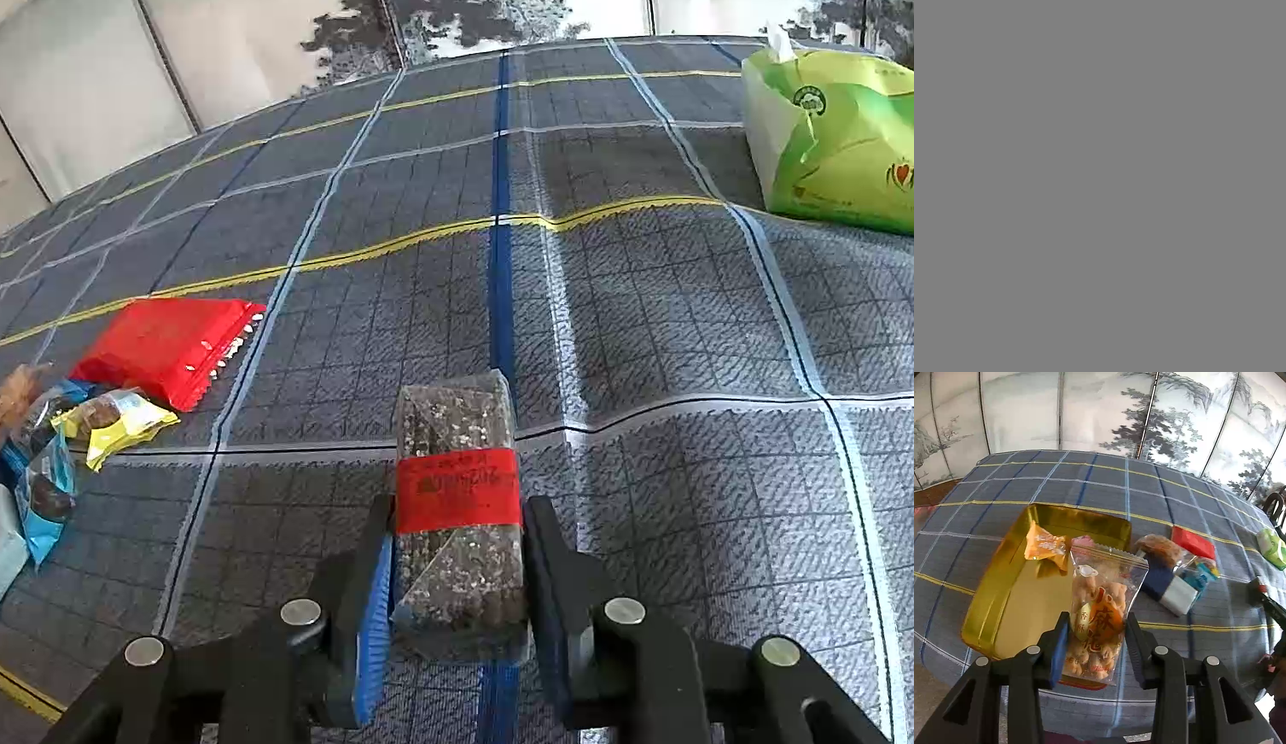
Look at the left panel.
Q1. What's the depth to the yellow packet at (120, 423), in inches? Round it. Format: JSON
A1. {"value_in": 7}

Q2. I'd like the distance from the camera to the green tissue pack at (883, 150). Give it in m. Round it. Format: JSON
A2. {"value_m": 0.15}

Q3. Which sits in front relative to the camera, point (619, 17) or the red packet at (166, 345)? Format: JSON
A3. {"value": "red packet at (166, 345)"}

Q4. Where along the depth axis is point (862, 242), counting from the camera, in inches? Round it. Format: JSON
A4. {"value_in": 6}

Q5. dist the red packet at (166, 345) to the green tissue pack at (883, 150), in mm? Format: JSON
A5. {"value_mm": 317}

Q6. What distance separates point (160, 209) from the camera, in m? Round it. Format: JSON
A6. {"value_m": 0.37}

